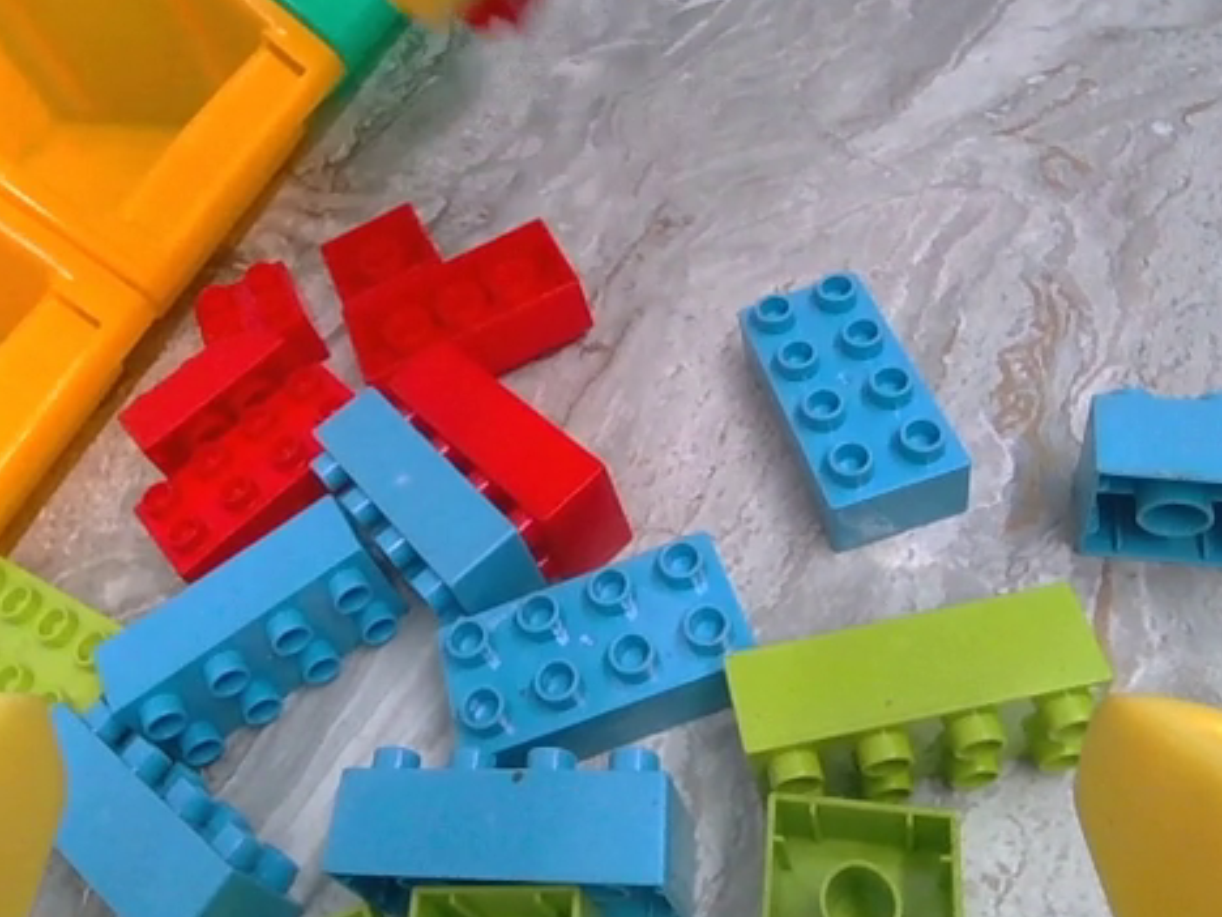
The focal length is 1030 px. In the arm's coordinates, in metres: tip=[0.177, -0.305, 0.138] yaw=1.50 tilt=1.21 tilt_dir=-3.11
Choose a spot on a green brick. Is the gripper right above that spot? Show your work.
Green brick: pixel (860, 876)
Where the gripper would land: below the picture
Error right in the picture ≈ 0.023 m
Error up in the picture ≈ 0.017 m
Picture right, in the arm's axes = (cos(yaw), sin(yaw)) = (cos(1.50), sin(1.50)) = (0.071, 0.997)
Picture up, in the arm's axes = (-sin(yaw), cos(yaw)) = (-0.997, 0.071)
Move = error right · picture right + error up · picture up = 0.023 · (0.071, 0.997) + 0.017 · (-0.997, 0.071) = (-0.015, 0.024) m
Goal = tip + move = (0.177, -0.305) + (-0.015, 0.024) = (0.162, -0.281) m
Distance to move = √((-0.015)² + 0.024²) = 0.028 m
Lined up (within 0.02 m)? 0.028 ≥ 0.02, so no
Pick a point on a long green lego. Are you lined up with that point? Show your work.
Long green lego: pixel (964, 688)
Where the gripper would land: below the picture
Error right in the picture ≈ 0.046 m
Error up in the picture ≈ 0.042 m
Picture right, in the arm's axes = (cos(yaw), sin(yaw)) = (cos(1.50), sin(1.50)) = (0.071, 0.997)
Picture up, in the arm's axes = (-sin(yaw), cos(yaw)) = (-0.997, 0.071)
Move = error right · picture right + error up · picture up = 0.046 · (0.071, 0.997) + 0.042 · (-0.997, 0.071) = (-0.039, 0.049) m
Goal = tip + move = (0.177, -0.305) + (-0.039, 0.049) = (0.138, -0.256) m
Distance to move = √((-0.039)² + 0.049²) = 0.063 m
Lined up (within 0.02 m)? 0.063 ≥ 0.02, so no
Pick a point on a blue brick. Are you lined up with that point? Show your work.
Blue brick: pixel (1184, 479)
Where the gripper would land: below the picture
Error right in the picture ≈ 0.096 m
Error up in the picture ≈ 0.077 m
Picture right, in the arm's axes = (cos(yaw), sin(yaw)) = (cos(1.50), sin(1.50)) = (0.071, 0.997)
Picture up, in the arm's axes = (-sin(yaw), cos(yaw)) = (-0.997, 0.071)
Move = error right · picture right + error up · picture up = 0.096 · (0.071, 0.997) + 0.077 · (-0.997, 0.071) = (-0.070, 0.101) m
Goal = tip + move = (0.177, -0.305) + (-0.070, 0.101) = (0.107, -0.204) m
Distance to move = √((-0.070)² + 0.101²) = 0.123 m
Lined up (within 0.02 m)? 0.123 ≥ 0.02, so no
